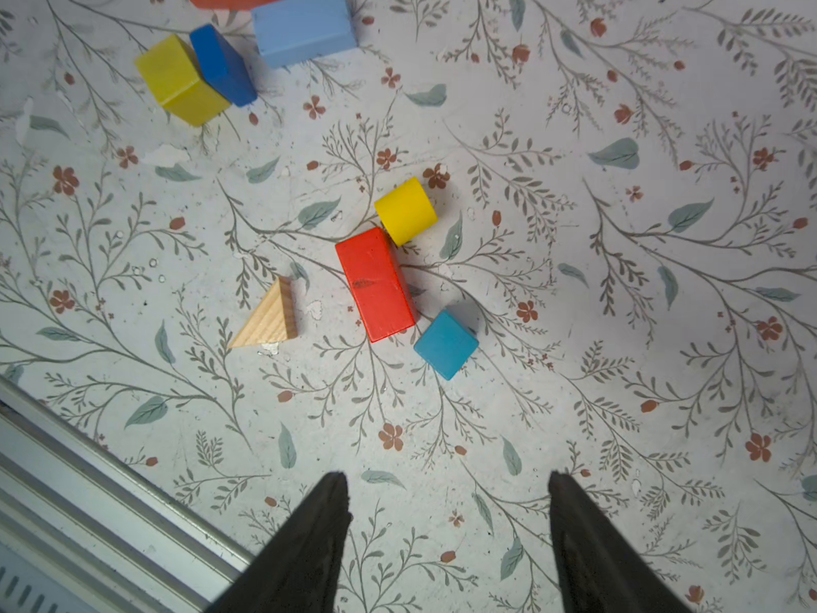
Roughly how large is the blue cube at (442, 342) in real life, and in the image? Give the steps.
Physical size: about 3.0 cm
Edge pixels: (428, 328), (465, 363)
Apparent size = sqrt((465 - 428)^2 + (363 - 328)^2) = 51 px
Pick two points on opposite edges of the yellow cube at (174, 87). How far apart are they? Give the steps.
Physical size: about 3.0 cm
Edge pixels: (156, 101), (198, 71)
Apparent size = sqrt((198 - 156)^2 + (101 - 71)^2) = 52 px
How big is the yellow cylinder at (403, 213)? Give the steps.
Physical size: about 3.1 cm
Edge pixels: (384, 226), (428, 197)
Apparent size = sqrt((428 - 384)^2 + (226 - 197)^2) = 53 px
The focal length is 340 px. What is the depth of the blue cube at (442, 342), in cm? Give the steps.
Distance = focal length * physical size / apparent size = 340 * 3.0 / 51 = 20.0 cm
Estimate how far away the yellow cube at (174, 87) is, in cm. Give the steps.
Distance = focal length * physical size / apparent size = 340 * 3.0 / 52 = 19.6 cm
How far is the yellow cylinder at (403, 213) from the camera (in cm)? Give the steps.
Distance = focal length * physical size / apparent size = 340 * 3.1 / 53 = 19.9 cm
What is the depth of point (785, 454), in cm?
23.3
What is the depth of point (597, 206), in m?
0.230
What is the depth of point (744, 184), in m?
0.228
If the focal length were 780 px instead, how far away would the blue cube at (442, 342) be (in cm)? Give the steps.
Distance = focal length * physical size / apparent size = 780 * 3.0 / 51 = 45.9 cm
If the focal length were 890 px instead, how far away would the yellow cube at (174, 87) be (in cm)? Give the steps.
Distance = focal length * physical size / apparent size = 890 * 3.0 / 52 = 51.3 cm
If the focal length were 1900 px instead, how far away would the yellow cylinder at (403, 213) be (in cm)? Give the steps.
Distance = focal length * physical size / apparent size = 1900 * 3.1 / 53 = 111.1 cm
